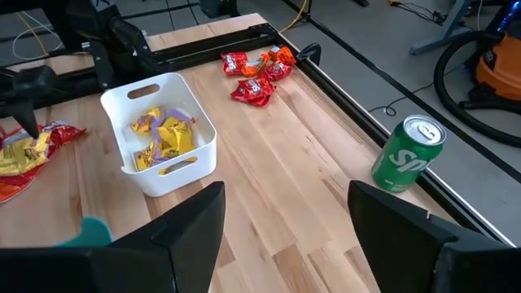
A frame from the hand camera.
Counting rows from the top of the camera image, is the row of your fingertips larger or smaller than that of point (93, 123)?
Larger

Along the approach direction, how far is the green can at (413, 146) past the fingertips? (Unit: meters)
0.227 m

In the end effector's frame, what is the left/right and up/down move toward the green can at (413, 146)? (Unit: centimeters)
Right by 18.3 cm and down by 6.6 cm

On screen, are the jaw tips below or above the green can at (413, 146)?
Below

